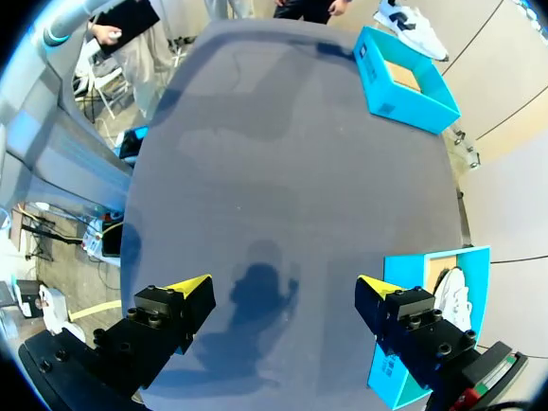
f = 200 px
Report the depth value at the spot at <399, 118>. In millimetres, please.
Estimated at 485mm.
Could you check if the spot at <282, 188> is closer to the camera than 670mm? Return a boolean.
True
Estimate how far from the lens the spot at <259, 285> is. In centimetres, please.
The depth is 38.6cm.
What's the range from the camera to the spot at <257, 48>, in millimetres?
I'd say 552mm.
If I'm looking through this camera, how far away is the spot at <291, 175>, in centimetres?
Roughly 44.2cm.
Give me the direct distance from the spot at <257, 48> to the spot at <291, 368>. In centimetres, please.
Straight line: 96.3cm.
